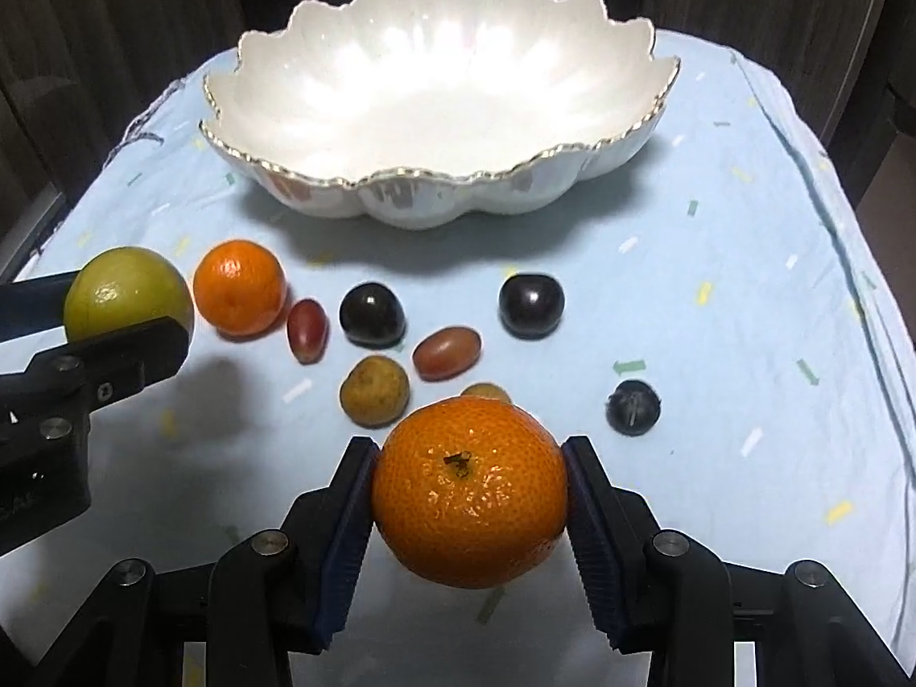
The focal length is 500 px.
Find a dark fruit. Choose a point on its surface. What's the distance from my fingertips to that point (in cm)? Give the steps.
Where the fingertips would meet: pixel (472, 451), depth ~ 12.9 cm
Dark fruit: pixel (373, 321), depth ~ 20.3 cm
Ahead = object depth - fingertip depth = 20.3 - 12.9 = 7.4 cm
Right of the fingertips ~ -4.0 cm
Down from the fingertips ~ -3.3 cm
Total distance = sqrt(ahead**2 + right**2 + down**2) = sqrt(7.4**2 + (-4.0)**2 + (-3.3)**2) = 9.0 cm
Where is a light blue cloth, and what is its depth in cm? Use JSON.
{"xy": [718, 259], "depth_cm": 23.3}
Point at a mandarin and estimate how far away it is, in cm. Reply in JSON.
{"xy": [468, 482], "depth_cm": 9.2}
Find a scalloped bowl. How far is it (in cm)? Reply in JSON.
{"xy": [414, 110], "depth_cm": 31.6}
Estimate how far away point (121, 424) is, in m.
0.189
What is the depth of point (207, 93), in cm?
24.1
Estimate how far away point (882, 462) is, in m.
0.157
